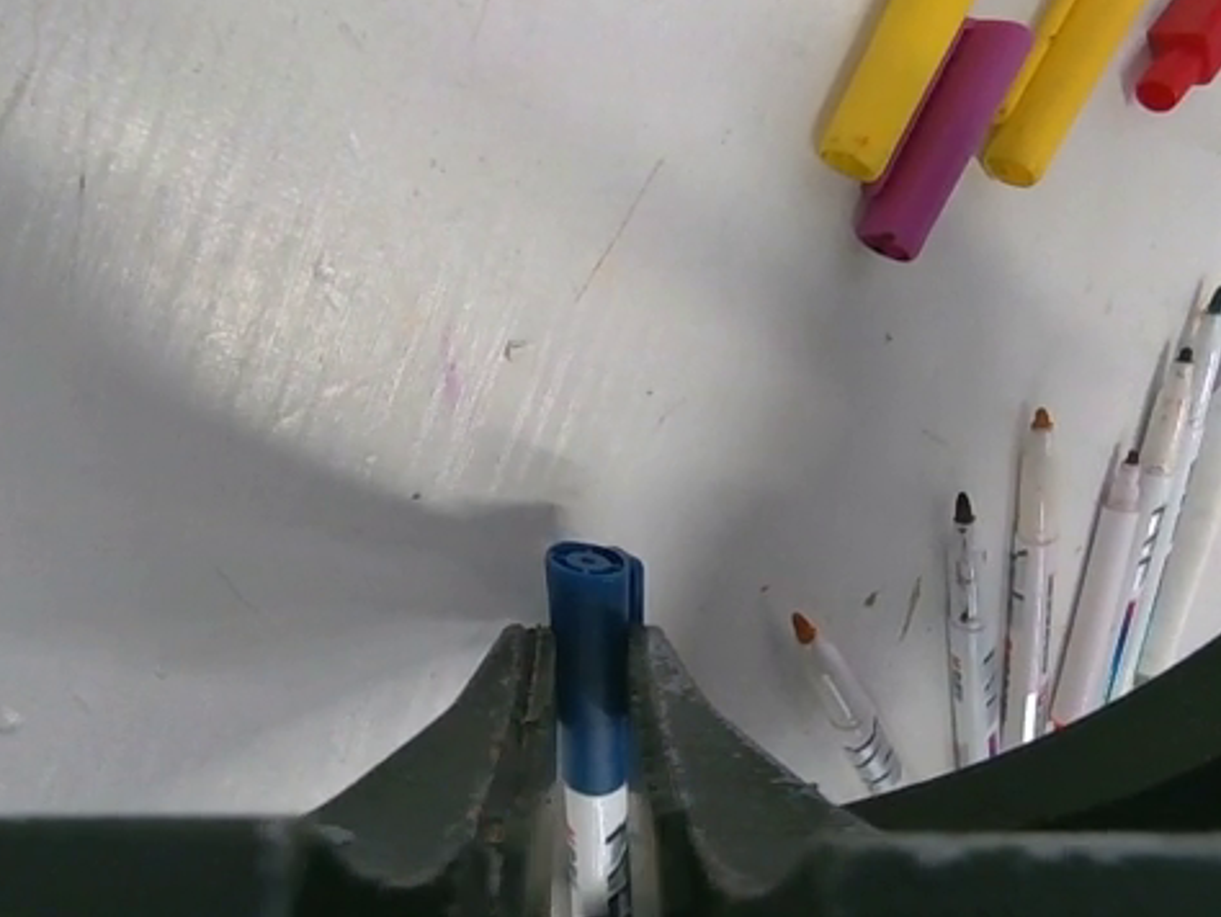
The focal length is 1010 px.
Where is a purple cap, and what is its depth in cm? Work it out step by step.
Position in the image: (897, 207)
Edges: (875, 247), (1005, 22)
Span in the image = √((1005 - 875)² + (247 - 22)²) = 260 px
Physical span ≈ 4.1 cm
Depth = focal length × physical span / span in the image = 1010 × 4.1 / 260 = 15.9 cm
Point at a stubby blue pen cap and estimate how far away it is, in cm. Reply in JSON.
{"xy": [596, 580], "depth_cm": 13.5}
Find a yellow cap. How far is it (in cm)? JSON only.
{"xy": [1098, 1], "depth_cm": 17.8}
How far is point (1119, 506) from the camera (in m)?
0.26
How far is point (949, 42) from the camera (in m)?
0.16
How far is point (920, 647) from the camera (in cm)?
23.4
